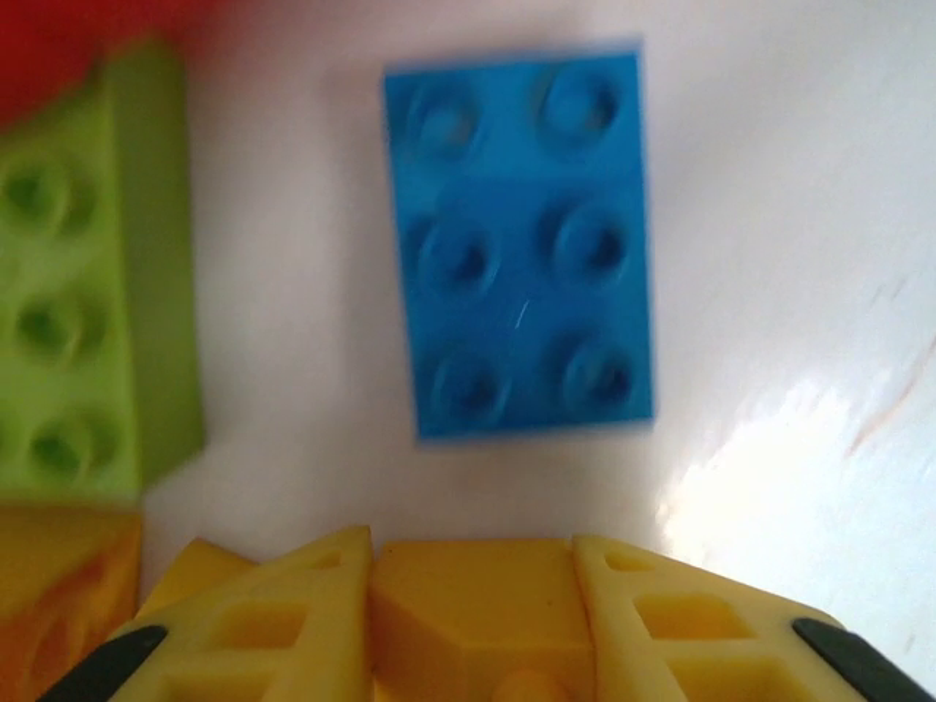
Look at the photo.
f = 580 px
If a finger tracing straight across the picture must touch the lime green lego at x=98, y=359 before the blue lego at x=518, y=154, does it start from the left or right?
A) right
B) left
B)
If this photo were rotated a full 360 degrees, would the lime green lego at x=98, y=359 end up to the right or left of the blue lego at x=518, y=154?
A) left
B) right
A)
